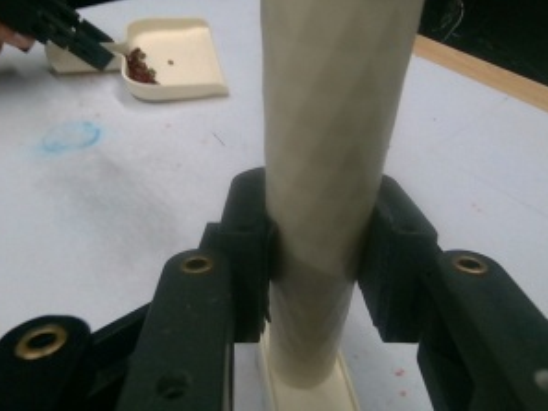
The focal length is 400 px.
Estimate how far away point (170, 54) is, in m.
0.47
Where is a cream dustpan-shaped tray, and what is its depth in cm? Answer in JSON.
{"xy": [174, 39], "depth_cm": 50.4}
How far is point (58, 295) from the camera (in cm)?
24.5
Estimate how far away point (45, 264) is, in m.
0.26
